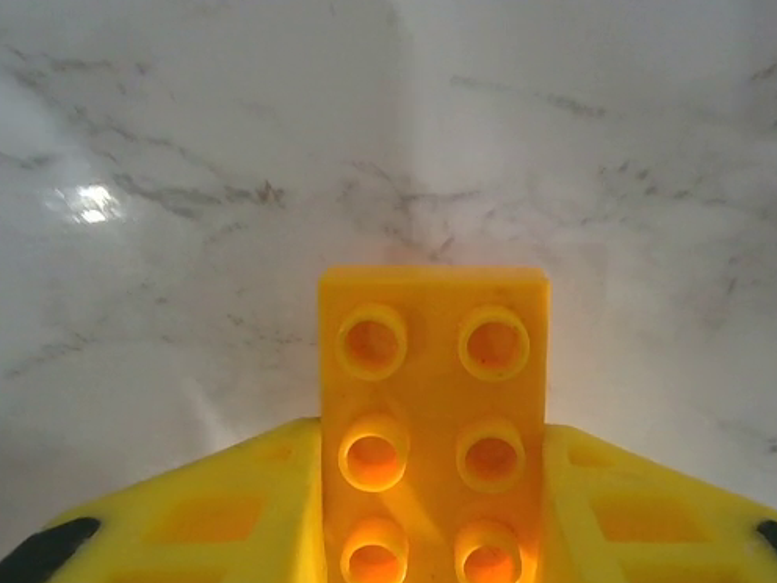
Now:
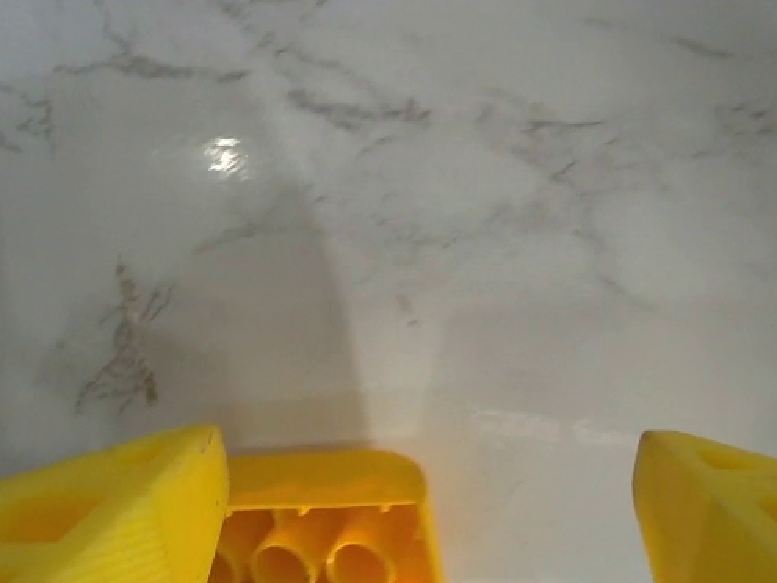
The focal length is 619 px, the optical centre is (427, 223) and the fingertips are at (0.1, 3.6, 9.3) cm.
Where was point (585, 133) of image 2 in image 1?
[460, 206]
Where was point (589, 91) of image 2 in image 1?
[462, 158]
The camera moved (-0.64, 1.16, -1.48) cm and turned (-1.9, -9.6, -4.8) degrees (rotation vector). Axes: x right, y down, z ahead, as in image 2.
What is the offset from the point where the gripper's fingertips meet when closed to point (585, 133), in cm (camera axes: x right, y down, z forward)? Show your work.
Match in image 1: (460, 206)
Lens distortion: small
Without the rotation = (460, 206) rotated by (1.9, 9.6, 4.8) degrees = (568, 192)
Parallax in y = 192 − 133 = 59 px
Pixels from centre = 192 − 223 = -31 px
Depth = (focal length × move down − pixels from centre × move ahead) / parallax = (619 × 1.16 − (-31) × (-1.48)) / 59 = (718.04 − 45.88) / 59 = 672.16 / 59 = 11.4 cm
Right of the camera = (x − centre x) × depth / focal length = (585 − 427) × 11.4 / 619 = 2.9 cm
Down from the camera = (y − centre y) × depth / focal length = (133 − 223) × 11.4 / 619 = -1.7 cm
From the fingertips = (right, down, depth) − fingertips = (2.9, -1.7, 11.4) − (0.1, 3.6, 9.3) = (2.8, -5.3, 2.1) cm
Between the fingers? no
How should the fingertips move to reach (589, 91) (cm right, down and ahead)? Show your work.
Match in image 1: (462, 158)
Lens distortion: small
Without the rotation = (462, 158) rotated by (1.9, 9.6, 4.8) degrees = (575, 143)
Parallax in y = 143 − 91 = 52 px
Pixels from centre = 143 − 223 = -80 px
Depth = (focal length × move down − pixels from centre × move ahead) / parallax = (619 × 1.16 − (-80) × (-1.48)) / 52 = (718.04 − 118.4) / 52 = 599.64 / 52 = 11.5 cm
Right of the camera = (x − centre x) × depth / focal length = (589 − 427) × 11.5 / 619 = 3.0 cm
Down from the camera = (y − centre y) × depth / focal length = (91 − 223) × 11.5 / 619 = -2.5 cm
From the fingertips = (right, down, depth) − fingertips = (3.0, -2.5, 11.5) − (0.1, 3.6, 9.3) = (2.9, -6.1, 2.2) cm
Between the fingers? no
